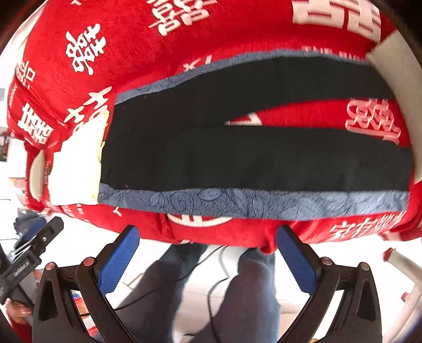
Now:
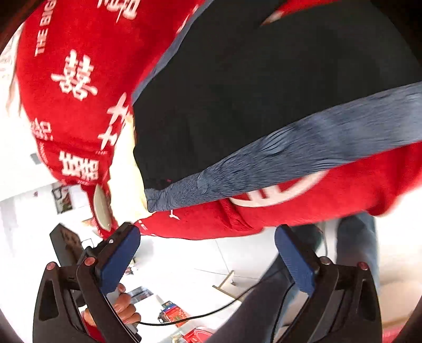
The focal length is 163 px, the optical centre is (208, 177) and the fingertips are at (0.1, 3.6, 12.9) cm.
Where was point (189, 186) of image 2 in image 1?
[144, 197]
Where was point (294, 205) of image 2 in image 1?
[208, 231]
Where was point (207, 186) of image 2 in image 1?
[157, 202]
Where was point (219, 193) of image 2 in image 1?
[164, 209]
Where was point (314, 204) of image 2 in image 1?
[221, 234]
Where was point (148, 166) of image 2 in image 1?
[112, 168]
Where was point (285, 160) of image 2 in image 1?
[211, 205]
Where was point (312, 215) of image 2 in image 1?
[219, 241]
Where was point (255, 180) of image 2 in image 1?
[189, 209]
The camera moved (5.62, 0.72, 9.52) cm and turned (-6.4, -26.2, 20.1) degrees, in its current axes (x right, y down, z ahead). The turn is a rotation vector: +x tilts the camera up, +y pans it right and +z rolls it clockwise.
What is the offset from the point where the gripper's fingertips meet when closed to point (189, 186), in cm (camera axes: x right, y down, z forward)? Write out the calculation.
Same point in image 1: (144, 197)
Lens distortion: too large to triangulate
Depth by eye ≈ 21.4 cm
Right of the camera = (x − centre x) × depth ÷ focal length = (189 − 208) × 21.4 ÷ 163 = -2.5 cm
Down from the camera = (y − centre y) × depth ÷ focal length = (186 − 177) × 21.4 ÷ 163 = 1.2 cm
From the fingertips = (right, down, depth) − fingertips = (-2.5, 1.2, 21.4) − (0.1, 3.6, 12.9) = (-2.6, -2.4, 8.5) cm
Would the fingertips close on that exact spot? no
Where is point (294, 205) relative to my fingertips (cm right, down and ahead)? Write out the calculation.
Same point in image 1: (208, 231)
Lens distortion: too large to triangulate
Depth by eye ≈ 14.9 cm
Right of the camera ≈ 8.9 cm
Down from the camera ≈ 2.8 cm
From the fingertips = (right, down, depth) − fingertips = (8.9, 2.8, 14.9) − (0.1, 3.6, 12.9) = (8.8, -0.8, 2.0) cm
Would the fingertips close on that exact spot? no
